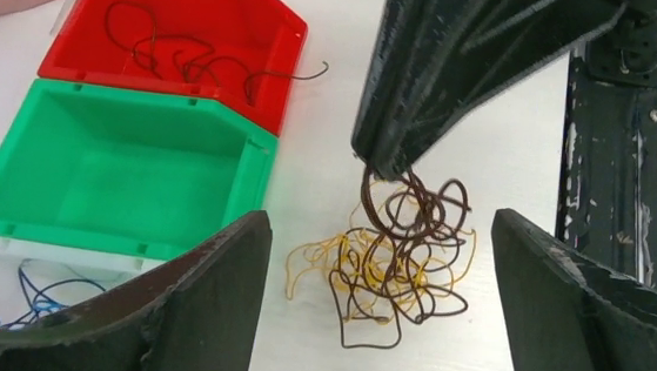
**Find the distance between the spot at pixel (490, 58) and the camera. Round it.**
13 centimeters.

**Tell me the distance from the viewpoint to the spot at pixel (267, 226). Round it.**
15 centimeters.

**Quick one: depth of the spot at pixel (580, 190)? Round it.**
42 centimeters.

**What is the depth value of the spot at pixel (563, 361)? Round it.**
9 centimeters.

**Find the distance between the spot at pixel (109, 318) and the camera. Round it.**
8 centimeters.

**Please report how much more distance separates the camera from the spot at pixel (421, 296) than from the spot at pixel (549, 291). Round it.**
30 centimeters.

